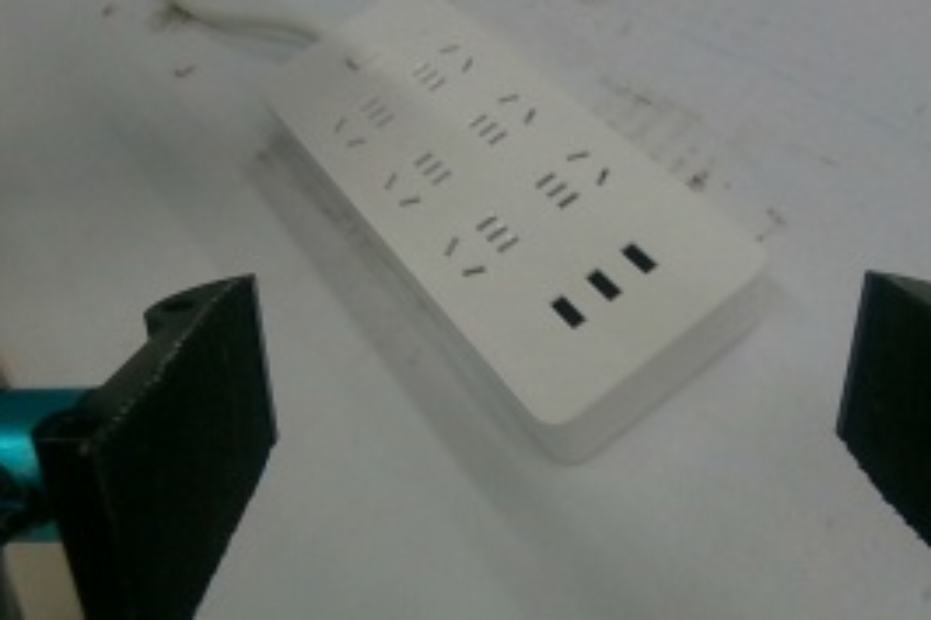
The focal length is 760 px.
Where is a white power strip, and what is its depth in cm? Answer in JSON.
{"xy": [575, 264], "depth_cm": 23.8}
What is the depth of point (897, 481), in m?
0.100
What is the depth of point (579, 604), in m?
0.216
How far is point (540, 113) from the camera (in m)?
0.274
